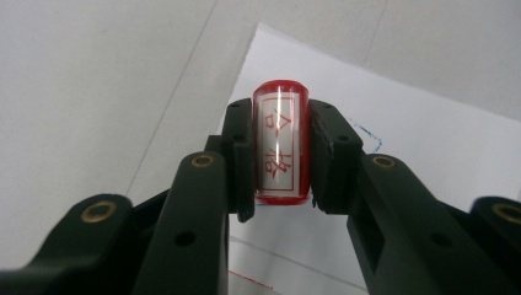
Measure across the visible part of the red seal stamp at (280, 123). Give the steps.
Actual size ≈ 4.8 cm
Endpoints: (280, 80), (280, 204)
Apparent size = 204 - 80 = 124 px
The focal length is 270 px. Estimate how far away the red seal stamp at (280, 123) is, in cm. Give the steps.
Distance = focal length · actual size / apparent size = 270 · 4.8 / 124 = 10.5 cm
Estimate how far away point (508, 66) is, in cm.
14.5
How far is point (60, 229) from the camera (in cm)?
5.6
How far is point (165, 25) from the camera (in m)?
0.152
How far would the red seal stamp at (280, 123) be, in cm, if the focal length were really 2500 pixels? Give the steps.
Distance = focal length · actual size / apparent size = 2500 · 4.8 / 124 = 96.8 cm
